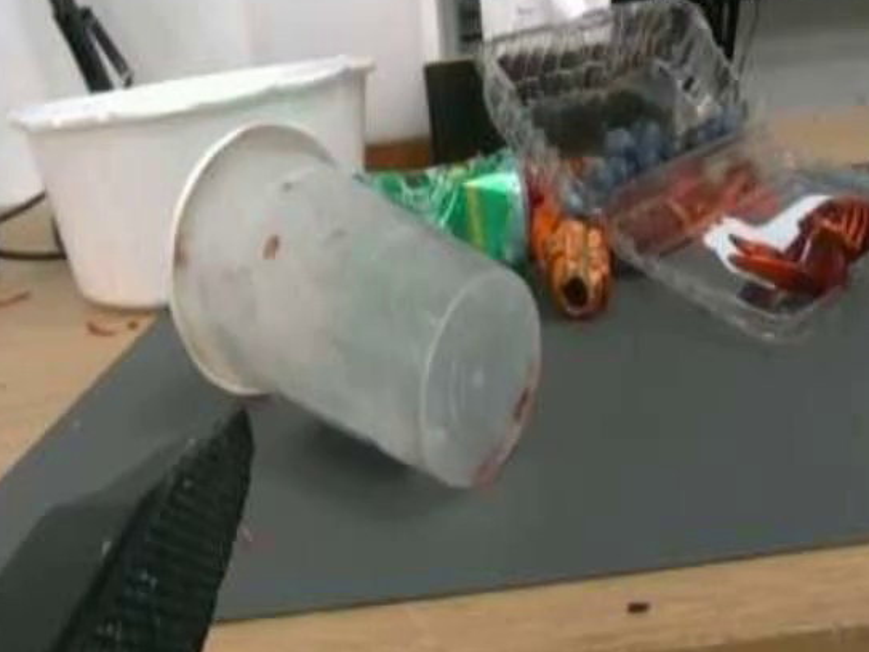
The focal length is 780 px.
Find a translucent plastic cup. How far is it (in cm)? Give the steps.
Pixel: (316, 293)
Opposite edges: (177, 207), (521, 428)
Apparent span = sqrt((521 - 177)^2 + (428 - 207)^2) = 409 px
Real span ≈ 15.1 cm
Distance from the camera = focal length * real span / apparent span = 780 * 15.1 / 409 = 28.8 cm
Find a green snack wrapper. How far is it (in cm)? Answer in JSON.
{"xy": [471, 201], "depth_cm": 41.3}
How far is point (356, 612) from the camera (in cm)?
22.0
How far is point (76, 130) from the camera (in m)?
0.423
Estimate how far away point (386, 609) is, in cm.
22.0
